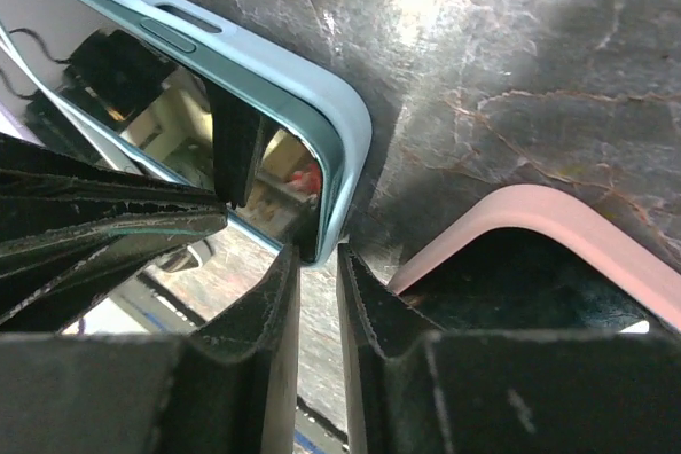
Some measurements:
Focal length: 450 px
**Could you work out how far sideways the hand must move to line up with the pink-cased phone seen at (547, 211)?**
right 4.4 centimetres

